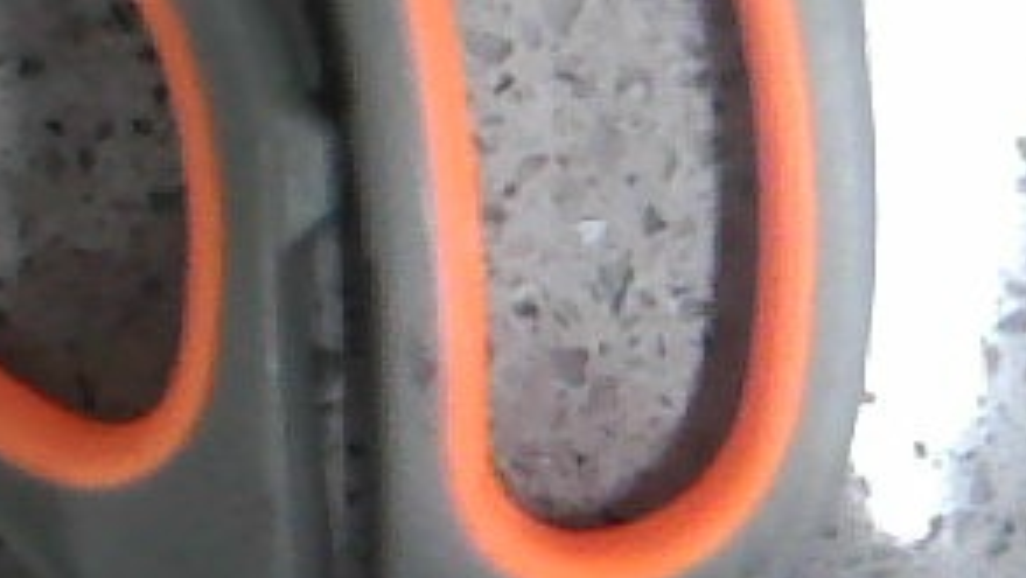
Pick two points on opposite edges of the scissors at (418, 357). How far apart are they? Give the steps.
Actual size ≈ 6.3 cm
Edges: (29, 570), (866, 114)
Size in the image = sqrt((866 - 29)^2 + (570 - 114)^2) = 953 px
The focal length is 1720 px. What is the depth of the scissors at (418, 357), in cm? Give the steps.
Depth = focal length * actual size / size in the image = 1720 * 6.3 / 953 = 11.4 cm
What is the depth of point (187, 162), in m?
0.113
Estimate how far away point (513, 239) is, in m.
0.122
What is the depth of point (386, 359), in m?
0.114
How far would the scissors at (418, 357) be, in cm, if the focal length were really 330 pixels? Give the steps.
Depth = focal length * actual size / size in the image = 330 * 6.3 / 953 = 2.2 cm
